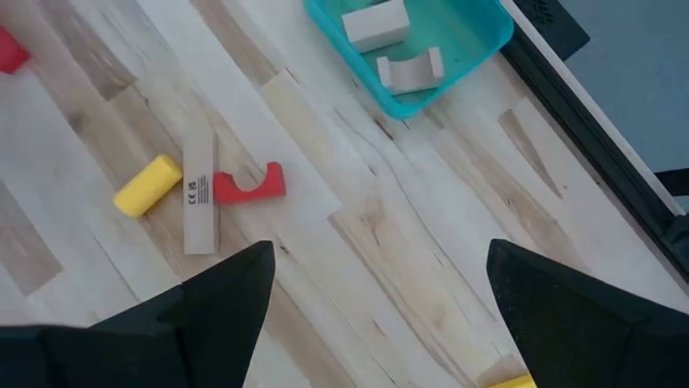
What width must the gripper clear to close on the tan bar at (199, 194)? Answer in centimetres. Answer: Somewhere near 2.9 centimetres.
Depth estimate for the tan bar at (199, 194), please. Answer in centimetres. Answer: 34.2 centimetres, roughly.
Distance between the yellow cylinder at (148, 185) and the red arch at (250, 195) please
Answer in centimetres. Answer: Around 9.9 centimetres.
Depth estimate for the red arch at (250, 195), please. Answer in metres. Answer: It's about 0.329 metres away.
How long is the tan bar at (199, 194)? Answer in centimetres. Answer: Looks like 13.4 centimetres.
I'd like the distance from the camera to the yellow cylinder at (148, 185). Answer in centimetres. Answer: I'd say 33.2 centimetres.
